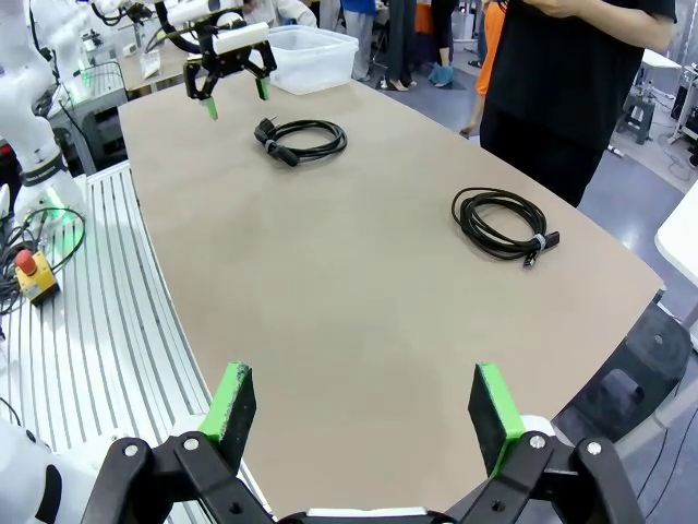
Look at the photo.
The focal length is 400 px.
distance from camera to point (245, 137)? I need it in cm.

~73.1 cm

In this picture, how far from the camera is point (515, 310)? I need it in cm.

~43.4 cm

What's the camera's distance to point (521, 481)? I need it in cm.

~7.6 cm

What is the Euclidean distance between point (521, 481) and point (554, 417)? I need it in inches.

~12.8 in

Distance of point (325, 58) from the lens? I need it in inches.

~32.5 in

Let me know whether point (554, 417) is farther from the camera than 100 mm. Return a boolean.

True

